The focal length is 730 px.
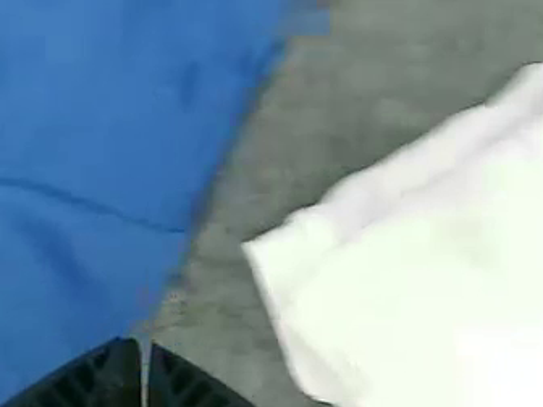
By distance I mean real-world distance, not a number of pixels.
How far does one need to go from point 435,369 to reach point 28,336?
0.141m

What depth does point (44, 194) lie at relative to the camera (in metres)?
0.239

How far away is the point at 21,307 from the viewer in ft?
0.785

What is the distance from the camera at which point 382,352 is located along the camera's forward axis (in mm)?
250

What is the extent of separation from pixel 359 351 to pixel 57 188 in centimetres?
11.6

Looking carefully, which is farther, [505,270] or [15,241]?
[505,270]

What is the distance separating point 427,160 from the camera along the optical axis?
26.3 centimetres

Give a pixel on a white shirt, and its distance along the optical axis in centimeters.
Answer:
(500, 291), 26.4 centimeters

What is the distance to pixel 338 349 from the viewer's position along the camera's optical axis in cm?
24.5

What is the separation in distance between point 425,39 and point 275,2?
0.185 feet

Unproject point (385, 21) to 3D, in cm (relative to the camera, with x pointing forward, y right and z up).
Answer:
(26.6, 3.9, 6.3)

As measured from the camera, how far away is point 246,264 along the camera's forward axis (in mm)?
260

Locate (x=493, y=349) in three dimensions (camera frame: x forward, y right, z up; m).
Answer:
(0.265, 0.077, -0.052)

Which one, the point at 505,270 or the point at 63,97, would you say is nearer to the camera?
the point at 63,97

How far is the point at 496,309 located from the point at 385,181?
0.060 m

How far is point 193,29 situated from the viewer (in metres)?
0.247

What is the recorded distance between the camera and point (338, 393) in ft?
0.826
